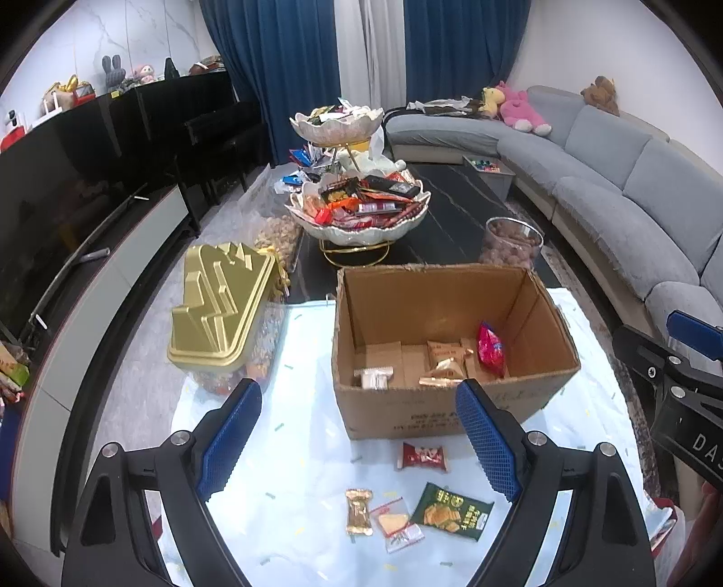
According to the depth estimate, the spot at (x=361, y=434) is 296mm from the camera.
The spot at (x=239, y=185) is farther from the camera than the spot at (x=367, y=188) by 1500mm.
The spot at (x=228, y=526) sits 235mm from the camera.
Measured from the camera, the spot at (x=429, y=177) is 851mm away.
